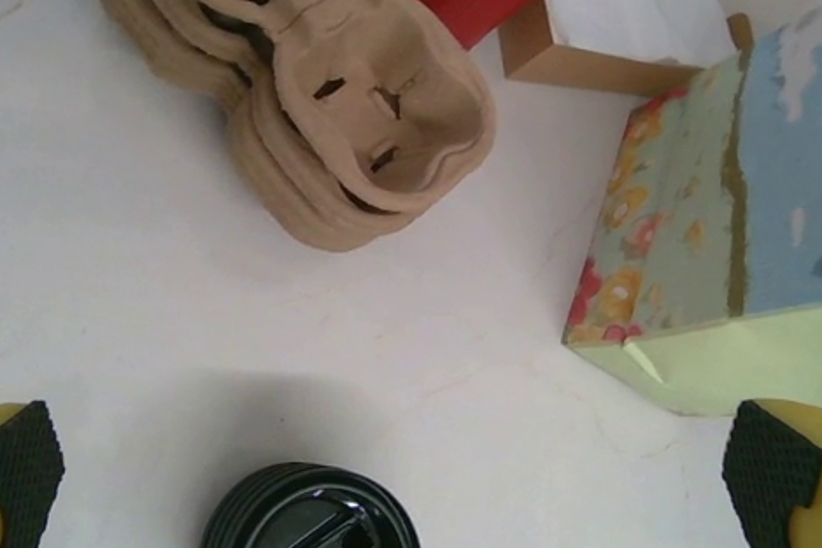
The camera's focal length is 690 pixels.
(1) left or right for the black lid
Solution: To bring the tool in line with the black lid, nudge it left.
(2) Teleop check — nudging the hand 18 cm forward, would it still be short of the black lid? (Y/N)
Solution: N
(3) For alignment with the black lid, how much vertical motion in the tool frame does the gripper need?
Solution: Aligning the fingers with the black lid, as seen in the wrist camera, takes a vertical move of 20.9 cm down.
